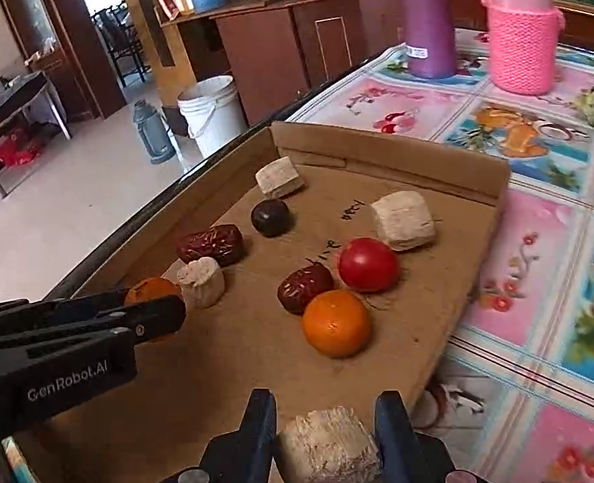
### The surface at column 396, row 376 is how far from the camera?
roughly 19 centimeters

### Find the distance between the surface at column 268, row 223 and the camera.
roughly 28 centimeters

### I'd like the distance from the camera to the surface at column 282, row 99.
roughly 166 centimeters

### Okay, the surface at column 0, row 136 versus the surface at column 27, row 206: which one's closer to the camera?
the surface at column 27, row 206

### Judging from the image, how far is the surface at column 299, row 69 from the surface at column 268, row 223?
roughly 138 centimeters

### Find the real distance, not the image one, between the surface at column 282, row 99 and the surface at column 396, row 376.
roughly 162 centimeters

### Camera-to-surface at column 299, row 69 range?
roughly 149 centimeters

